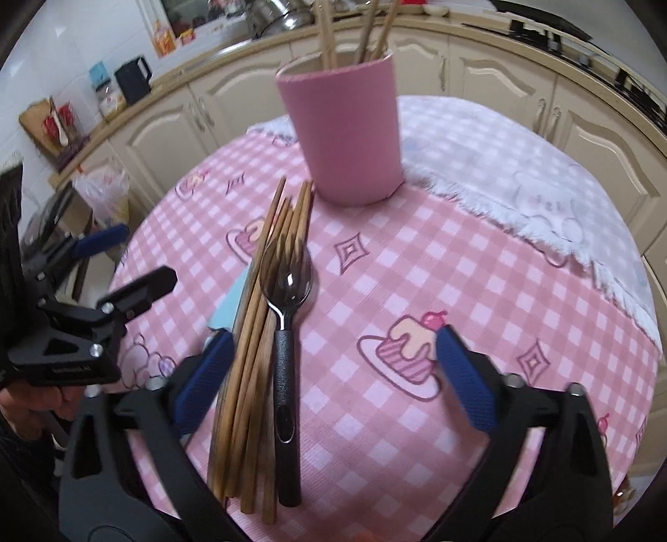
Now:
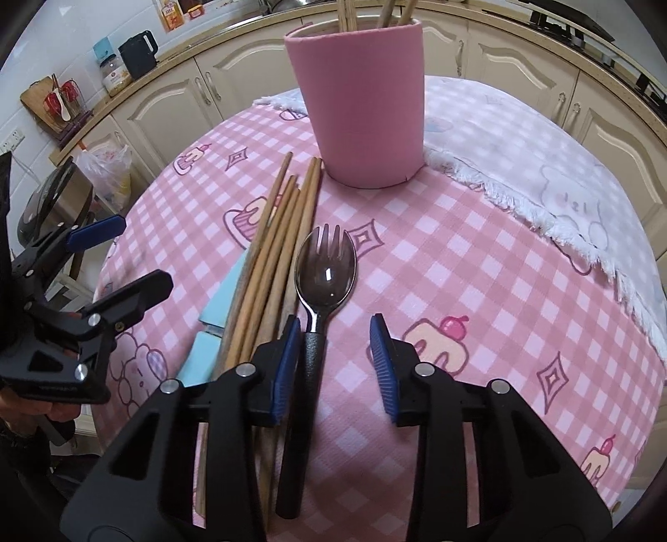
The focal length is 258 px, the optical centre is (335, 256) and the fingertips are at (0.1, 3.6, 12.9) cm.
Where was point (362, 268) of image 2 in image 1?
[350, 275]
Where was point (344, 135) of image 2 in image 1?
[330, 160]
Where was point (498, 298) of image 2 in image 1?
[473, 293]
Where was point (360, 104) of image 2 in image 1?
[341, 133]
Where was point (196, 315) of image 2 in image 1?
[204, 323]
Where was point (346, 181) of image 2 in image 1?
[334, 200]
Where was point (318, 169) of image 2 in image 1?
[309, 191]
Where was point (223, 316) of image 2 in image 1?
[230, 322]
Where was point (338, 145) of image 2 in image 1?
[325, 169]
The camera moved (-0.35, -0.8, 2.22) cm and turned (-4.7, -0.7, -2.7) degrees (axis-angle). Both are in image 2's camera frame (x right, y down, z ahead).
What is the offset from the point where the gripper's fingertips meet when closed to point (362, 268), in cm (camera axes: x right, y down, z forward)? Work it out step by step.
Match in image 1: (350, 275)
Lens distortion: small
Without the rotation = (350, 275) rotated by (4.7, 0.7, 2.7) degrees = (353, 255)
Disparity in y = 255 - 268 = -13 px
Pixels from centre = 255 - 256 = -1 px
Depth = (focal length * move down - pixels from centre * move ahead) / disparity = (258 * (-0.8) - (-1) * 2.22) / (-13) = (-206.4 - (-2.22)) / (-13) = -204.18 / (-13) = 15.7 cm
Right of the camera = (x - centre x) * depth / focal length = (362 - 335) * 15.7 / 258 = 1.6 cm
Down from the camera = (y - centre y) * depth / focal length = (268 - 256) * 15.7 / 258 = 0.7 cm
Offset = (right, down, depth) - fingertips = (1.6, 0.7, 15.7) - (0.1, 3.6, 12.9) = (1.5, -2.9, 2.8) cm
Between the fingers? no
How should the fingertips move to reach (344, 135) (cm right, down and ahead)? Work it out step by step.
Match in image 1: (330, 160)
Lens distortion: small
Without the rotation = (330, 160) rotated by (4.7, 0.7, 2.7) degrees = (338, 135)
Disparity in x = 338 - 344 = -6 px, too small to triangulate
Depth ~ 14.4 cm
Right of the camera ~ 0.5 cm
Down from the camera ~ -7.3 cm
Offset = (right, down, depth) - fingertips = (0.5, -7.3, 14.4) - (0.1, 3.6, 12.9) = (0.4, -10.9, 1.5) cm
Between the fingers? no
